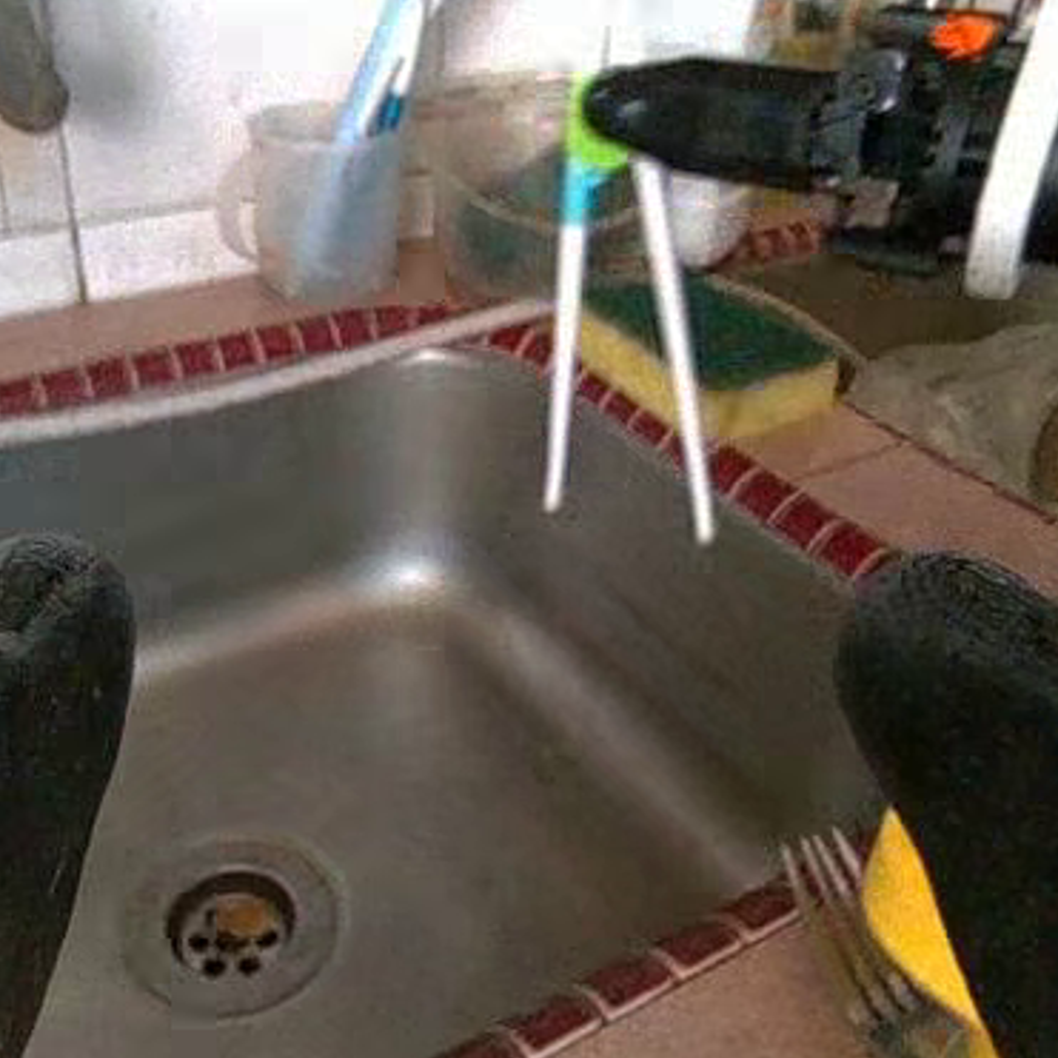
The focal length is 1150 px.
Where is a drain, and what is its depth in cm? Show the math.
Position in the image: (232, 925)
Edges: (126, 929), (335, 929)
Span in the image = 335 - 126 = 209 px
Actual span ≈ 8.1 cm
Distance = focal length × actual span / span in the image = 1150 × 8.1 / 209 = 44.6 cm
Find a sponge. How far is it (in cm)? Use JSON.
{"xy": [762, 372], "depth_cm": 44.3}
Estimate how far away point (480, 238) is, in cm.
50.7
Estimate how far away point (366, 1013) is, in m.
0.416
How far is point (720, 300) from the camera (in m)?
0.487
